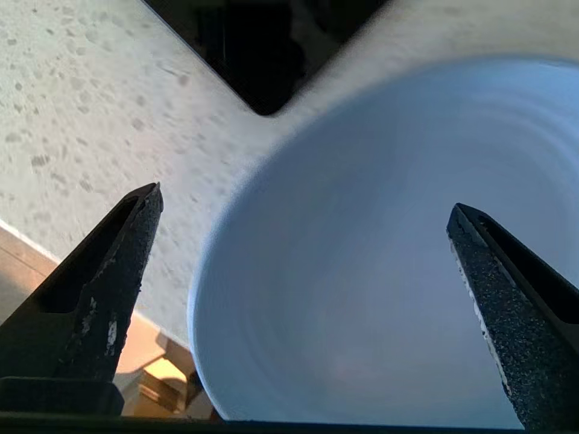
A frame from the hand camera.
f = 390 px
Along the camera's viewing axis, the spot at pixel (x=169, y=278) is 16.3 centimetres out.
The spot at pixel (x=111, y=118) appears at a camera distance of 13.9 centimetres.
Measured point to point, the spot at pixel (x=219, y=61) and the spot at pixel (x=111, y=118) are 4.4 centimetres apart.
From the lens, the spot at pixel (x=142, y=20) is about 12.8 centimetres away.
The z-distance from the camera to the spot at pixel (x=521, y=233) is 18.4 centimetres.
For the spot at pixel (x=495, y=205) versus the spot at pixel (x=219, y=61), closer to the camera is the spot at pixel (x=219, y=61).
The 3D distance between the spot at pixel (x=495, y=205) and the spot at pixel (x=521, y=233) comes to 2.3 centimetres.
